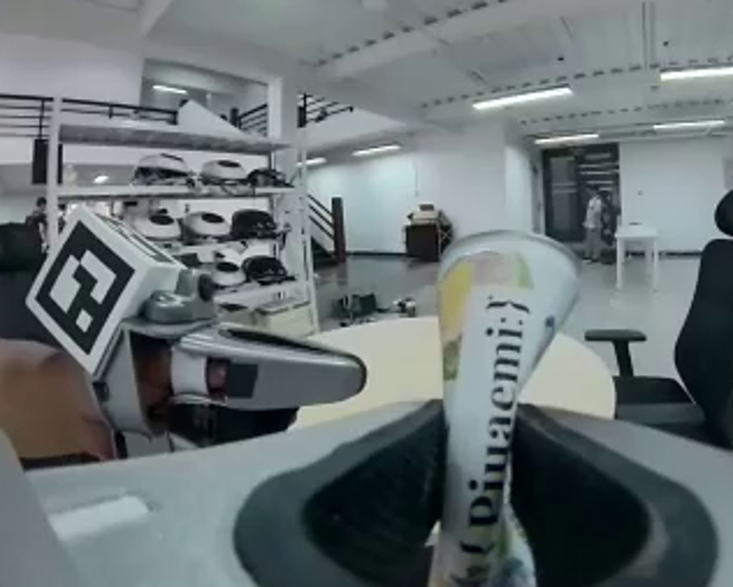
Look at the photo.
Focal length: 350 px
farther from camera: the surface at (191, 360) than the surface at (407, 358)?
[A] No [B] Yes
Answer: A
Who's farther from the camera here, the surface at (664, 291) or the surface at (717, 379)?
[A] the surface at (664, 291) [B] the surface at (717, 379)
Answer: A
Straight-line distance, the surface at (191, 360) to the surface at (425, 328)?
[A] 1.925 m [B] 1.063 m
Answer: B
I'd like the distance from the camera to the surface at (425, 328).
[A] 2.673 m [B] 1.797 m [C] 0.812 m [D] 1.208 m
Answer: D
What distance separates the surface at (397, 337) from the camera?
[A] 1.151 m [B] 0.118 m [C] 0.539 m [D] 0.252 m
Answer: A
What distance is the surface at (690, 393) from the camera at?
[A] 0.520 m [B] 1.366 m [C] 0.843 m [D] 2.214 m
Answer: C
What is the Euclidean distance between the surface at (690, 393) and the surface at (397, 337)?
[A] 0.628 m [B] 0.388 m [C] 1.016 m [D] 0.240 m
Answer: C
